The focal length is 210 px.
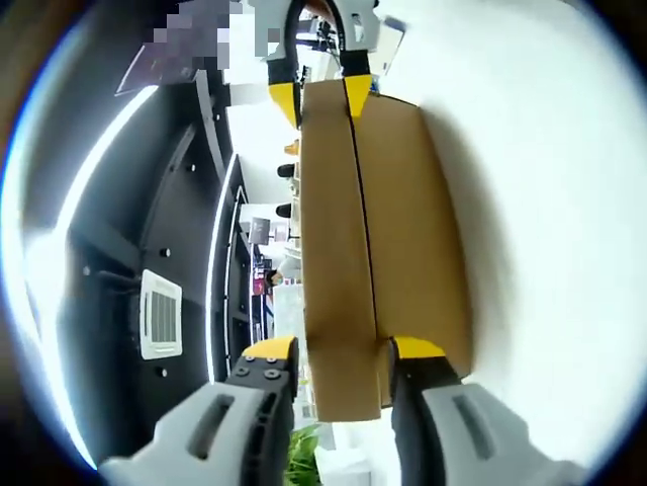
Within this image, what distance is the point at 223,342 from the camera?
3.813 meters

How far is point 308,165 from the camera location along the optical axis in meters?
0.148

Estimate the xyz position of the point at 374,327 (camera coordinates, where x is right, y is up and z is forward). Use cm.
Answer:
(2.2, -5.1, 12.3)

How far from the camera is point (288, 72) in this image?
125 millimetres

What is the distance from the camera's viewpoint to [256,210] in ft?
17.901

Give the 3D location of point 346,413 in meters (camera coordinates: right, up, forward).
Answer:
(0.005, -0.108, 0.105)

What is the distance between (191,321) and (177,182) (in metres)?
2.159

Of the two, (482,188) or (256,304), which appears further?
(256,304)

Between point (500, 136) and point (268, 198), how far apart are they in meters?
6.191

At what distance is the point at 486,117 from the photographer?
4.63 inches

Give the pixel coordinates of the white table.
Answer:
(546,201)

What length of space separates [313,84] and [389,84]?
0.573 ft

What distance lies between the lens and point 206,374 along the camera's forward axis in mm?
2687

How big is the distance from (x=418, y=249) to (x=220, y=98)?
489.7 centimetres

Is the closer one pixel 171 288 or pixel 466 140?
pixel 466 140

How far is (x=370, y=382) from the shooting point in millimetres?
112

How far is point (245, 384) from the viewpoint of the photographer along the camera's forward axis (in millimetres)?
60

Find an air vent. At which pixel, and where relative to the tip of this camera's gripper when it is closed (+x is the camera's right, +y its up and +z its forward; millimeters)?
[162,314], offset (-2049, -755, 1609)

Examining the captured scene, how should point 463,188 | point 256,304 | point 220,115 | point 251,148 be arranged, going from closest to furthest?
point 463,188
point 220,115
point 251,148
point 256,304

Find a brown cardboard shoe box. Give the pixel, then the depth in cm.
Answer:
(414, 223), 15.5 cm
